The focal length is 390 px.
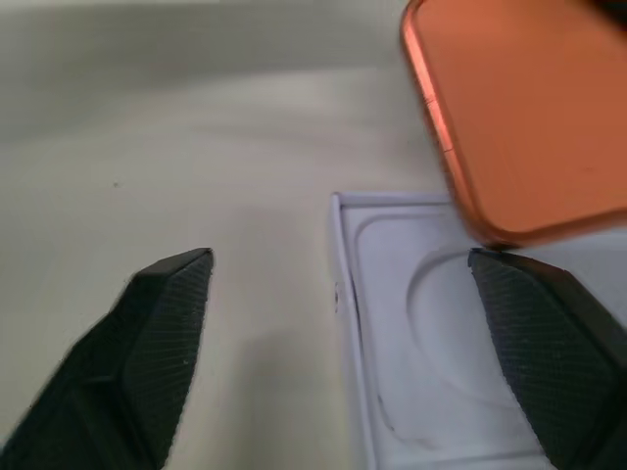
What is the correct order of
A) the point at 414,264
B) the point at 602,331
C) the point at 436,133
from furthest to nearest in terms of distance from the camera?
the point at 414,264
the point at 436,133
the point at 602,331

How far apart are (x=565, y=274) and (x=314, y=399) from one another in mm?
81

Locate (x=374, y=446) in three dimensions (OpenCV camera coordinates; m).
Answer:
(0.020, 0.064, 0.116)

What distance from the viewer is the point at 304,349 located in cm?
12.9

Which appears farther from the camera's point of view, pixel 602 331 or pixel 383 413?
pixel 383 413

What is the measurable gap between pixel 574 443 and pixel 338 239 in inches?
3.78

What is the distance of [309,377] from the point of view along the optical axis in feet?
0.410

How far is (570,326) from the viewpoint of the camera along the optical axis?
63 mm

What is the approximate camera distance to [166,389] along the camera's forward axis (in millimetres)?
69

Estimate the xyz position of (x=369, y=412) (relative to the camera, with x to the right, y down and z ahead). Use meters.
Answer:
(0.019, 0.056, 0.120)

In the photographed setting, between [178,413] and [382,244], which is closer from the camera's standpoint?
[178,413]

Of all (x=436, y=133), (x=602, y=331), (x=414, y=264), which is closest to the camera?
(x=602, y=331)

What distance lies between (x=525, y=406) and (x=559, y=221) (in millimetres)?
42

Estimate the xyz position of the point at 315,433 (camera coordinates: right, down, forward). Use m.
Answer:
(0.002, 0.061, 0.117)

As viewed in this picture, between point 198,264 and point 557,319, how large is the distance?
0.240 feet

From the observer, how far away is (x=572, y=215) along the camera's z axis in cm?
8.8

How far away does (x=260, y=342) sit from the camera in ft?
0.419

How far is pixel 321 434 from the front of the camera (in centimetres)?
11.7

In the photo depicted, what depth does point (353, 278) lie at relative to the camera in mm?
140

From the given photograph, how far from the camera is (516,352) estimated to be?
78 mm

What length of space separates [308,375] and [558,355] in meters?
0.078

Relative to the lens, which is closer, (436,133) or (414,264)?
(436,133)
